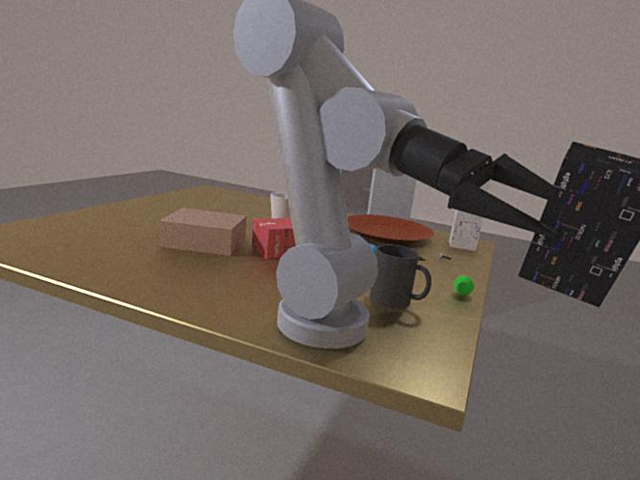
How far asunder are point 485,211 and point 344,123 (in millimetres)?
223

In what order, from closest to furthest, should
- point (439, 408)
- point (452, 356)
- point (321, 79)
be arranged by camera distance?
point (439, 408) < point (321, 79) < point (452, 356)

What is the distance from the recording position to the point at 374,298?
0.834 m

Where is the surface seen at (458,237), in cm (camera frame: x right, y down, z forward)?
(38.0, -0.7, 124.4)

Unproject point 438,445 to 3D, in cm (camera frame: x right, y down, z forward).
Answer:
(45.3, 78.6, 170.7)

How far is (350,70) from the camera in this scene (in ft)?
2.063

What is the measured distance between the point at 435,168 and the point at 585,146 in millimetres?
164

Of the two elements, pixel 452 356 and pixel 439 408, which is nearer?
pixel 439 408

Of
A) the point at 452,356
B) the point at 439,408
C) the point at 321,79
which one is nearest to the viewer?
the point at 439,408

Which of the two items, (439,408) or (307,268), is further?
(307,268)

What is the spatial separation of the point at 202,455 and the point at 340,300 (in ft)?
3.940

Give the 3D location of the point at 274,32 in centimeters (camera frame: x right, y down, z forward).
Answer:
(-5.9, -27.1, 60.2)

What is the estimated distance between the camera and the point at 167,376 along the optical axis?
1960mm

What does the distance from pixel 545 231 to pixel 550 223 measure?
1.2 centimetres

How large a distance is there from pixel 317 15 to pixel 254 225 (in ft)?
1.717

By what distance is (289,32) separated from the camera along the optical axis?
590 millimetres

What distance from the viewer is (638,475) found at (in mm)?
1656

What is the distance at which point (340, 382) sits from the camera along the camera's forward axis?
60.5 centimetres

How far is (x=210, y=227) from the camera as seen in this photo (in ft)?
3.217

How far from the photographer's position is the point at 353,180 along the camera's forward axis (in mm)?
2473

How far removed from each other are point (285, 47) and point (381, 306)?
0.461 meters

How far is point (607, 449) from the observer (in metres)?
1.780

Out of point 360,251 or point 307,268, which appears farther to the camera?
point 360,251
